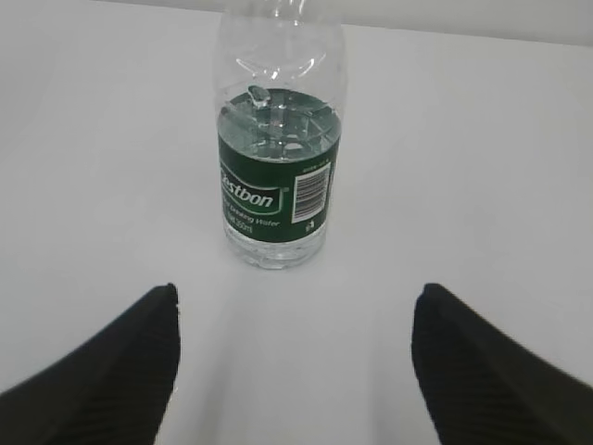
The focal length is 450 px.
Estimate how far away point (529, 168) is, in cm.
33.0
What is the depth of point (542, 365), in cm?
8.0
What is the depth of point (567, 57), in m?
0.466
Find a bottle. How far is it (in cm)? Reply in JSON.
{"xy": [276, 224], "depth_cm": 22.4}
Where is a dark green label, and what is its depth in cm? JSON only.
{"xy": [274, 201], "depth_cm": 21.4}
